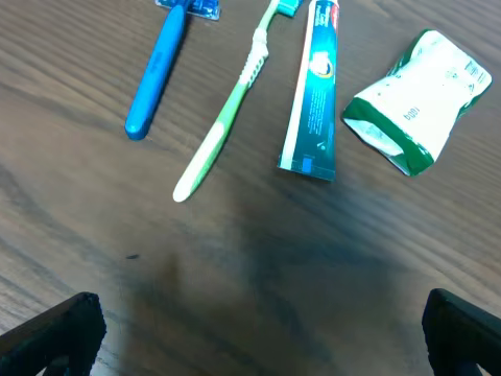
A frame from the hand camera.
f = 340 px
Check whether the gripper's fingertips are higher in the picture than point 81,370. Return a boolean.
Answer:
True
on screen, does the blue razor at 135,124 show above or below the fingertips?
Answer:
Above
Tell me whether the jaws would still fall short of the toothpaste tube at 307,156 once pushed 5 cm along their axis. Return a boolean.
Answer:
True
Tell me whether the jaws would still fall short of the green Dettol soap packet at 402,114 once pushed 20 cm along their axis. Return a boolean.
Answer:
False
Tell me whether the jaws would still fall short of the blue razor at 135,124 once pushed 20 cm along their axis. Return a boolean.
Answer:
False
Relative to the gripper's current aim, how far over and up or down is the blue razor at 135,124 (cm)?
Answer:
Left: 6.4 cm / up: 2.3 cm
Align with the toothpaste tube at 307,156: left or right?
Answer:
Right
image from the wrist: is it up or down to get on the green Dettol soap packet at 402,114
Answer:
Up
